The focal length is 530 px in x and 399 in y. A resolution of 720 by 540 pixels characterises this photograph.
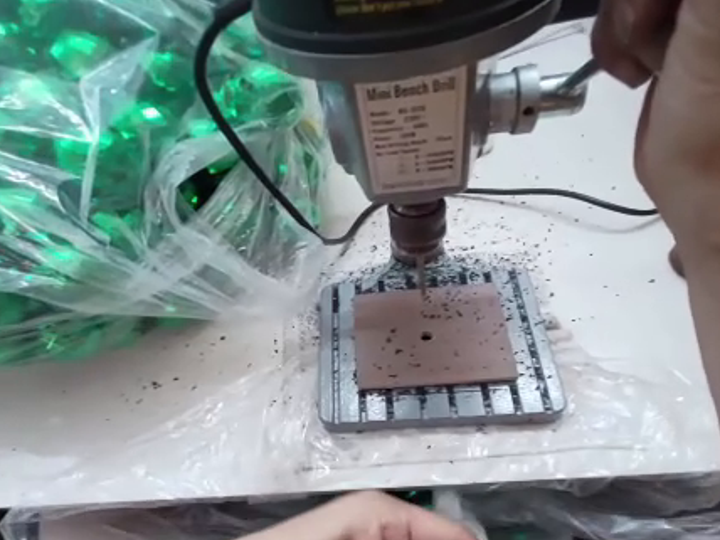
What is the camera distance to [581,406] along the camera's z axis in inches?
14.02

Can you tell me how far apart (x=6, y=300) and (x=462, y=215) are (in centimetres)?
39.6

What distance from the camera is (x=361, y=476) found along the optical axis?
331 millimetres

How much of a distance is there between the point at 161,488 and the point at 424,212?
297 mm

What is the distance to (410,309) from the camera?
413 mm

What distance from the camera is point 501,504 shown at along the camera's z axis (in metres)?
0.371

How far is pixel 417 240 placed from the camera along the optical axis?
0.289 meters

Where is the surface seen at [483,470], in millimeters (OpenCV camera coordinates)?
(85, 176, 325)

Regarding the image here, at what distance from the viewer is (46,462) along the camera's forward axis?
1.217 feet

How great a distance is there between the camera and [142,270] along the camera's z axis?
0.353m

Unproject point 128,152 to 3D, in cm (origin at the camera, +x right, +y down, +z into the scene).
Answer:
(-13.9, -8.8, 34.7)

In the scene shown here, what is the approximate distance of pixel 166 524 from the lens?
1.309ft

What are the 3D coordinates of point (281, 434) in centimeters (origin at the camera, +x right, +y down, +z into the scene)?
(-5.8, 15.7, 36.0)

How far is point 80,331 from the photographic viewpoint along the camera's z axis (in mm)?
377
